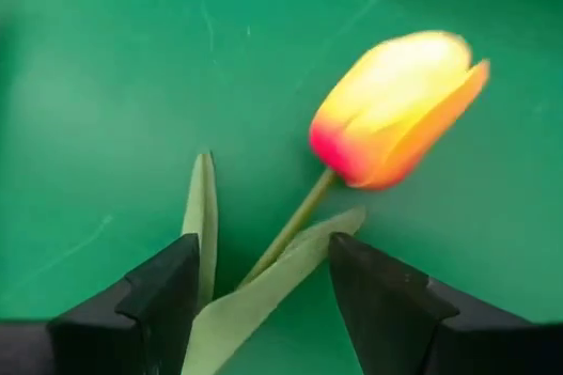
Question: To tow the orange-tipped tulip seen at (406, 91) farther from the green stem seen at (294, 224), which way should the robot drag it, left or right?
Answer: right

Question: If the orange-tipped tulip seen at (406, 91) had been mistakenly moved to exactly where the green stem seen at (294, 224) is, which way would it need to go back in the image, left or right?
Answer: right

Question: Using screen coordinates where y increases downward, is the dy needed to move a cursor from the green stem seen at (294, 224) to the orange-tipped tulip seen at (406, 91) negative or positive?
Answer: negative

